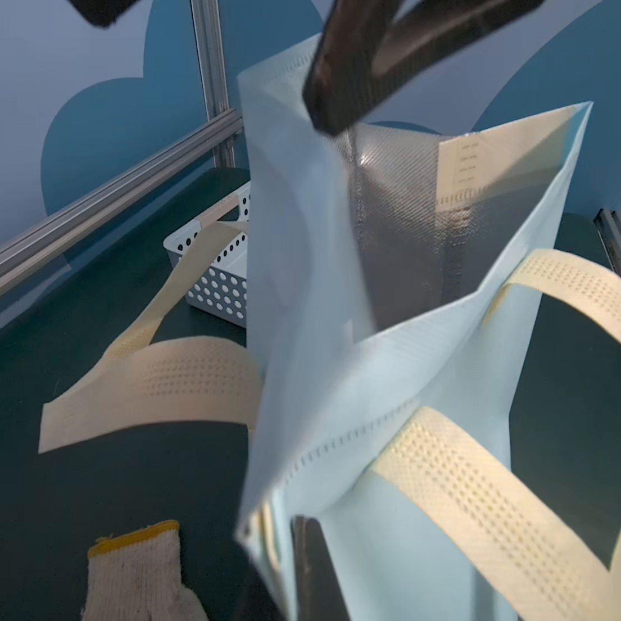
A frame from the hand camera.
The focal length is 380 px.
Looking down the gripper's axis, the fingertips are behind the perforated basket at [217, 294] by 32.3 cm.
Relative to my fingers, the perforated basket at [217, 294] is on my left.
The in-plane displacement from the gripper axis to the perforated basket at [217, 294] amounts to 9.3 cm left and 9.0 cm down.
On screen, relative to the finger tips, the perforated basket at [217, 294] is higher.
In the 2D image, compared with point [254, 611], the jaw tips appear higher.
